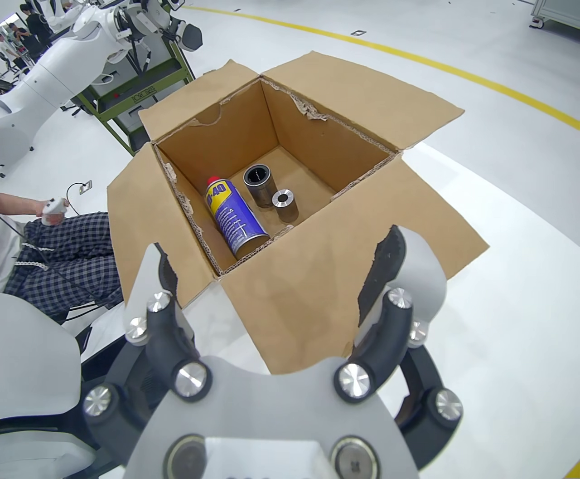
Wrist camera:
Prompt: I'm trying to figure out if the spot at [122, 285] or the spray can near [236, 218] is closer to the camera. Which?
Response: The spot at [122, 285] is nearer the lens.

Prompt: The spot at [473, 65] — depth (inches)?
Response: It's roughly 56.5 in from the lens.

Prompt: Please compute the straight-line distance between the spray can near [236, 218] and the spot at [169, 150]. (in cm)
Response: Straight line: 18.1 cm.

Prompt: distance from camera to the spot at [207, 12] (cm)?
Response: It's roughly 333.4 cm from the lens.

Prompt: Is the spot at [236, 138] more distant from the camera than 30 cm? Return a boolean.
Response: True

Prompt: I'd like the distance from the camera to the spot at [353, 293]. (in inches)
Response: I'd say 7.4 in.

